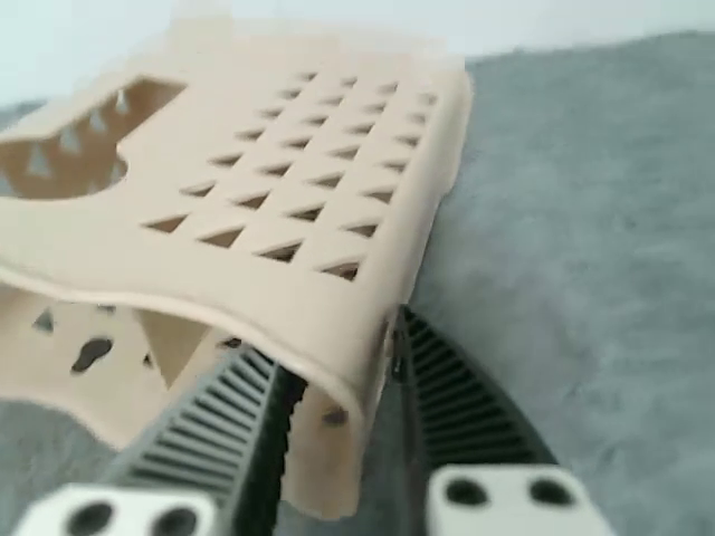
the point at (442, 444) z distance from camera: 3 in.
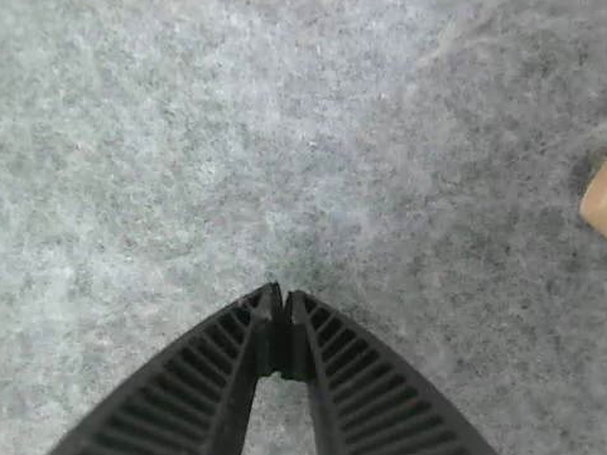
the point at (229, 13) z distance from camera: 6 in.
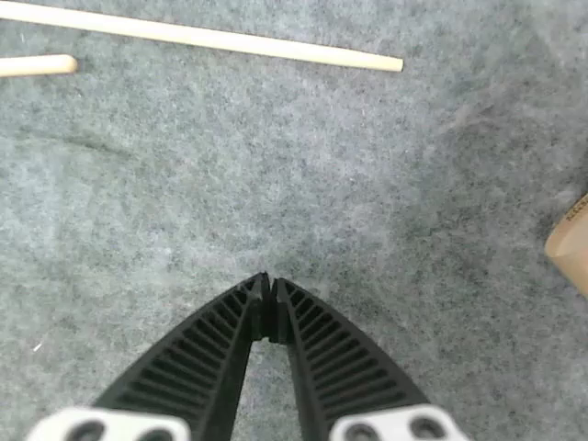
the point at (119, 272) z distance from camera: 5 in.
